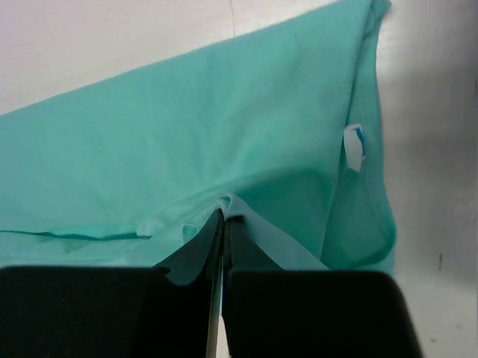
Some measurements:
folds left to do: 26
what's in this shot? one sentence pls A black gripper is pinching a folded teal-green cloth with a small white label, lying on a pale surface.
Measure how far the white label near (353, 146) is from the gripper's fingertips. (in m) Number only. 0.10
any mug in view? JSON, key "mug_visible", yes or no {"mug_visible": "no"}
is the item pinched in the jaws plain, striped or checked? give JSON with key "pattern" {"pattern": "plain"}
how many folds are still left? There are 26 folds left to do.
